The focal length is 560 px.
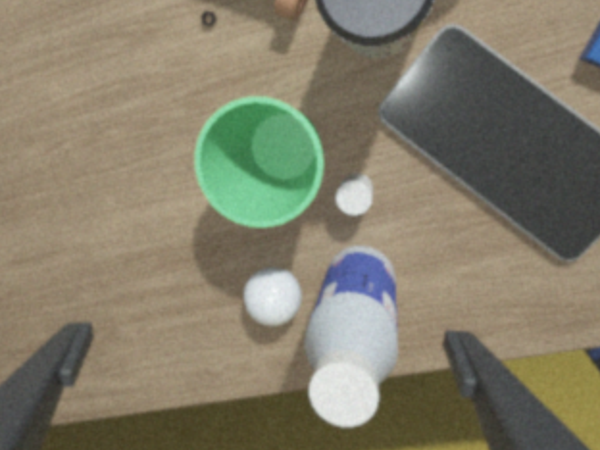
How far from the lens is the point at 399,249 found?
0.40 metres

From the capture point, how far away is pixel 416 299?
40.5 centimetres

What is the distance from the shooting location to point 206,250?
0.42 m

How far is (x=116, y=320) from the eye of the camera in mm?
448

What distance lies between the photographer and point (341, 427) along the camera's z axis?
0.87m

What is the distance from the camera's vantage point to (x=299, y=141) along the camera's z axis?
1.265 ft

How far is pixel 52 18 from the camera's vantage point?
0.40m
